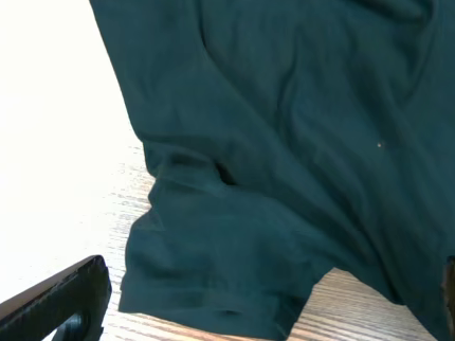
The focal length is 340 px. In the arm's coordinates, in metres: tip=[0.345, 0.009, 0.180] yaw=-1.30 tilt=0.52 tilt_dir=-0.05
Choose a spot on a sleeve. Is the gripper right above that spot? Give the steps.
Sleeve: at (224, 267)
Going straight down, the gripper lands at: (235, 199)
Offset right in the picture ≈ -0.008 m
Offset up in the picture ≈ -0.056 m
Picture right, in the arm's axes = (cos(yaw), sin(yaw)) = (cos(-1.30), sin(-1.30)) = (0.267, -0.964)
Picture up, in the arm's axes = (-sin(yaw), cos(yaw)) = (0.964, 0.267)
Move = offset right × picture right + offset up × picture up = -0.008 × (0.267, -0.964) + (-0.056) × (0.964, 0.267) = (-0.056, -0.007) m
New position = tip + move = (0.345, 0.009) + (-0.056, -0.007) = (0.289, 0.002) m
Length of the move = √((-0.056)² + (-0.007)²) = 0.056 m
Lined up (within 0.02 m)? 0.056 ≥ 0.02, so no
